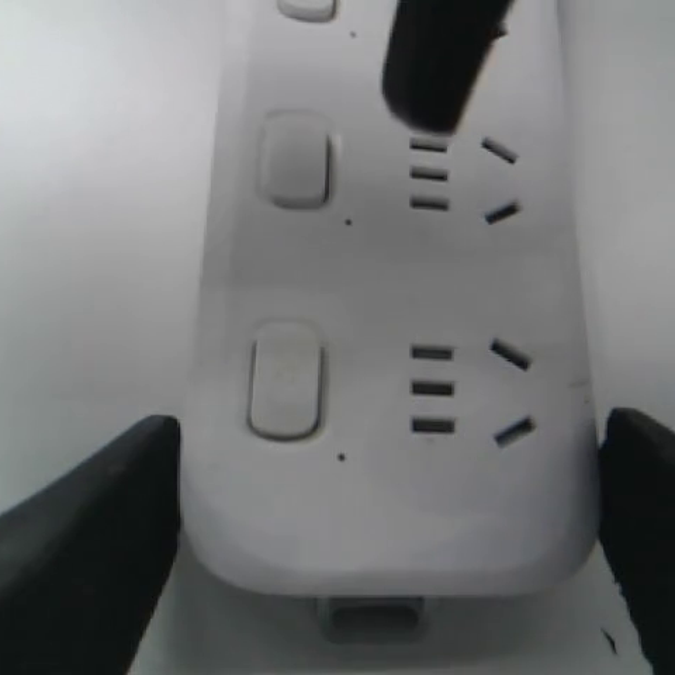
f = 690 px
Question: sideways + vertical offset from gripper axis to the power strip at column 440, row 471
Answer: Roughly 0.8cm to the right and 0.6cm up.

